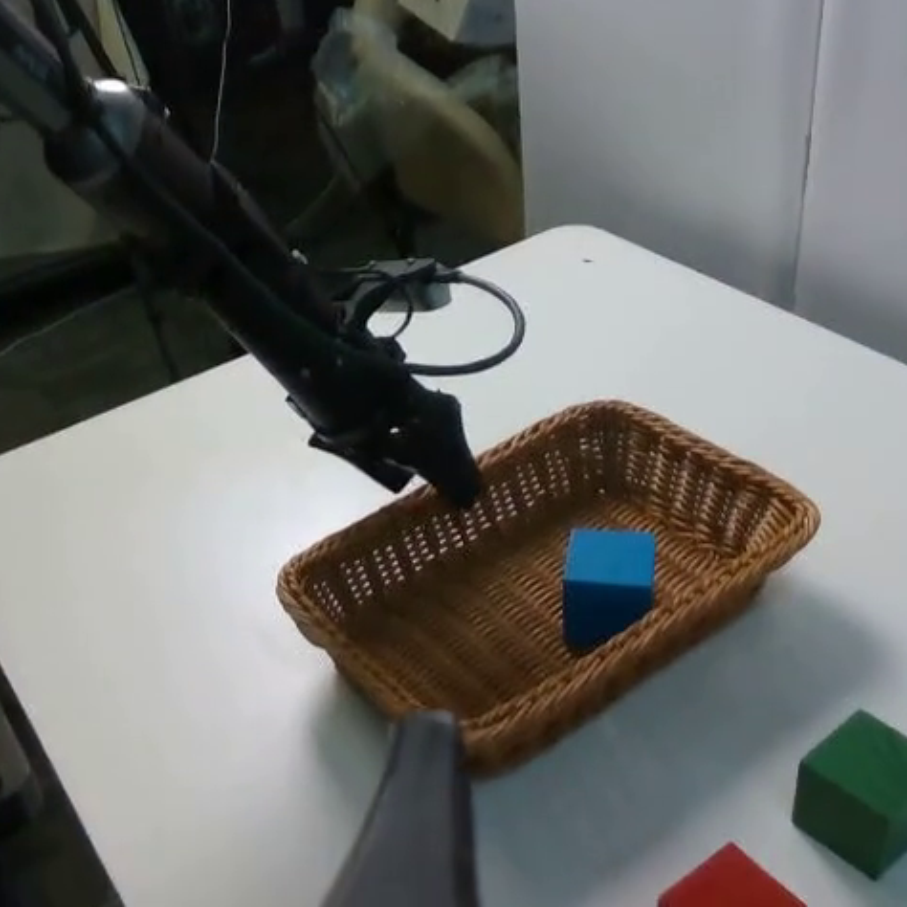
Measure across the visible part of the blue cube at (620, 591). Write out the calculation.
True size ~ 5.1 cm
Edges: (563, 591), (653, 591)
Apparent size = 653 - 563 = 90 px
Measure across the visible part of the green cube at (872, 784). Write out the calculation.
True size ~ 6.7 cm
Edges: (830, 848), (904, 736)
Apparent size = sqrt((904 - 830)**2 + (848 - 736)**2) = 134 px
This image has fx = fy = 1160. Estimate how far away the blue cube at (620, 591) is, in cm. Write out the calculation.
Depth = focal length * true size / apparent size = 1160 * 5.1 / 90 = 65.7 cm
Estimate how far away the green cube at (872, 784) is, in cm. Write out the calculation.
Depth = focal length * true size / apparent size = 1160 * 6.7 / 134 = 58.0 cm
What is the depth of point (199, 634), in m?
0.778
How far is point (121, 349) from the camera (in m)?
2.814
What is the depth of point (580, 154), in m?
1.261
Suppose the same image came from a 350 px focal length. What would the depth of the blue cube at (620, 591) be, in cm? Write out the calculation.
Depth = focal length * true size / apparent size = 350 * 5.1 / 90 = 19.8 cm
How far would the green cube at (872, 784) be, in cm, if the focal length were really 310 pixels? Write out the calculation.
Depth = focal length * true size / apparent size = 310 * 6.7 / 134 = 15.5 cm
